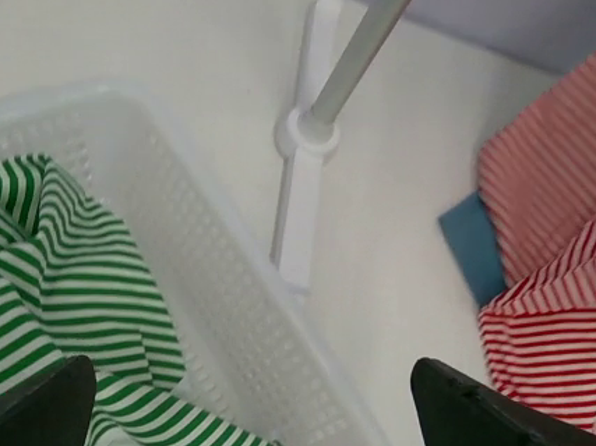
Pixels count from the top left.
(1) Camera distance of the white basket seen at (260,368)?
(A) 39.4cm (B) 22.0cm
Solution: A
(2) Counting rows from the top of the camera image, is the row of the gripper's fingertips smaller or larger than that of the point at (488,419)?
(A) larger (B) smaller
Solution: B
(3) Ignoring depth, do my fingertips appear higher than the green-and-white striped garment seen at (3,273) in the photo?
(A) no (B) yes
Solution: A
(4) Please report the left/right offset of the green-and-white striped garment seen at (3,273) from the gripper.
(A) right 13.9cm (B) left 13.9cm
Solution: B
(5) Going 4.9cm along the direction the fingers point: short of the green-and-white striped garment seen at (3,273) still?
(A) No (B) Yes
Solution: B
